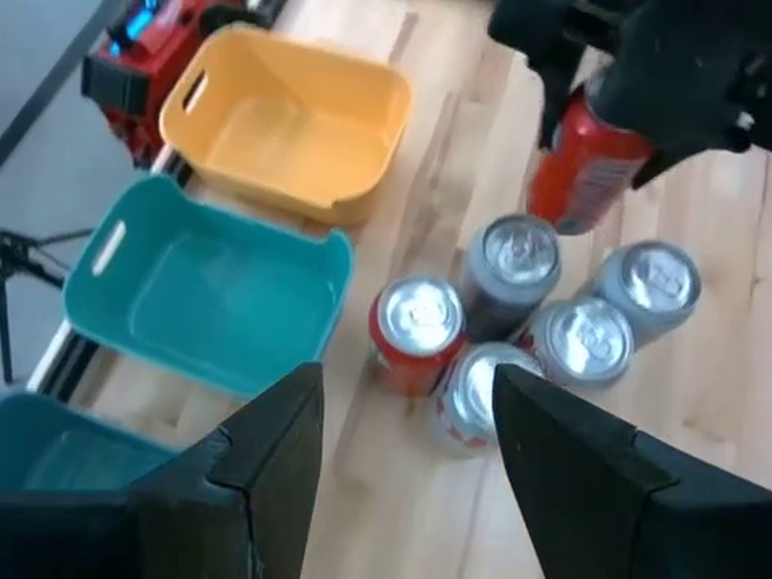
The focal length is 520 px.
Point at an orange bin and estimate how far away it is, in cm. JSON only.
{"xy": [285, 111], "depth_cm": 54.4}
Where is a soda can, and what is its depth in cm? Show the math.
Position in the image: (417, 319)
Opposite edges: (370, 336), (464, 336)
Span in the image = 464 - 370 = 94 px
Real span: about 6.0 cm
Depth = focal length * real span / span in the image = 520 * 6.0 / 94 = 33.2 cm
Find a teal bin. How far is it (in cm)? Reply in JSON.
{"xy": [206, 290], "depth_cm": 47.1}
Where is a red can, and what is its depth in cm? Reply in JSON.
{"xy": [600, 153], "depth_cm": 31.0}
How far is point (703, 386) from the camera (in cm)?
43.4
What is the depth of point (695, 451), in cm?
41.5
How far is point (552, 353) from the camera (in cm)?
32.5
